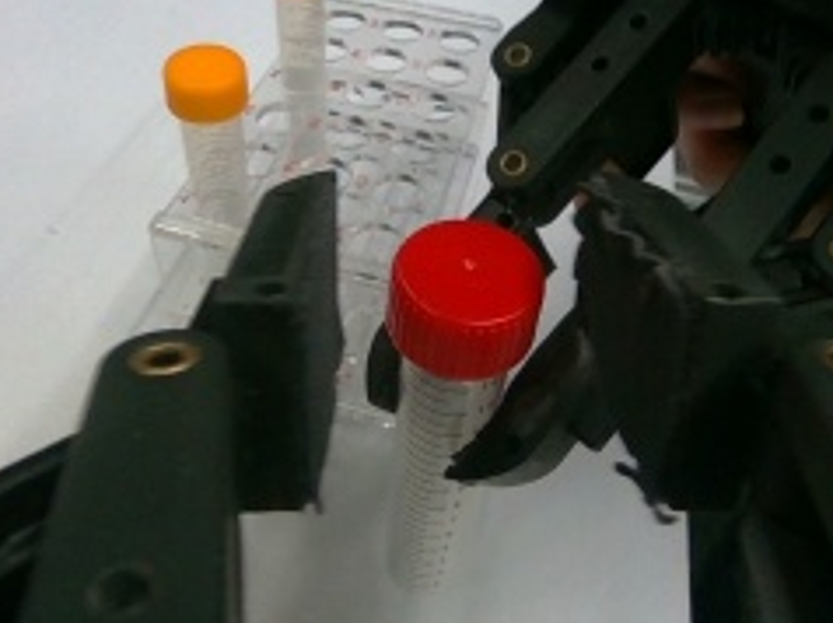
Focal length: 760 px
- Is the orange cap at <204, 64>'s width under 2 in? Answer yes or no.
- Yes
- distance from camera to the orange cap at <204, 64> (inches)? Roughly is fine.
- 8 in, roughly.
